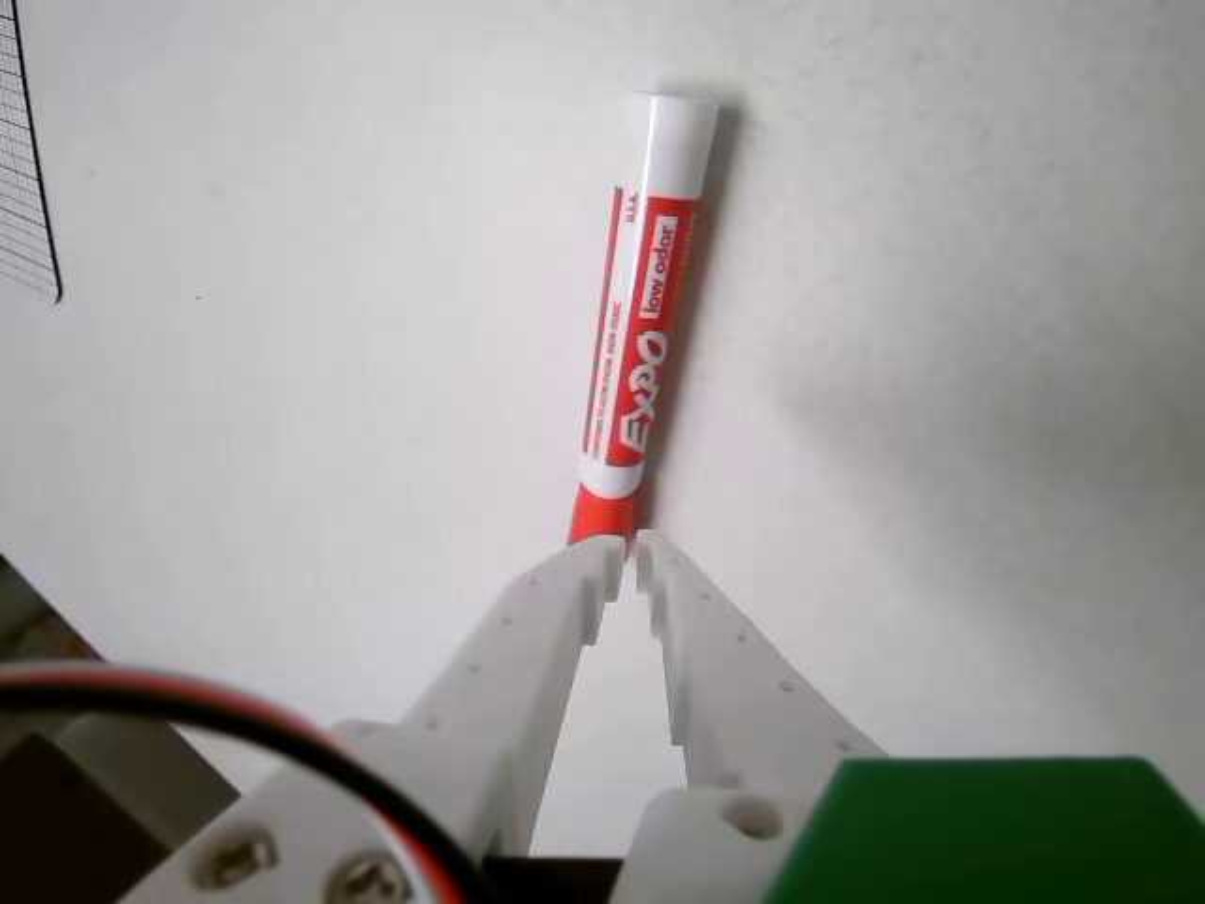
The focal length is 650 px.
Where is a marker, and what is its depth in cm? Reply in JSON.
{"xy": [644, 321], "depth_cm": 13.1}
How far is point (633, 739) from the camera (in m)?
0.22
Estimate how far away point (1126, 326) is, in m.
0.12
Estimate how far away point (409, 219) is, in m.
0.16
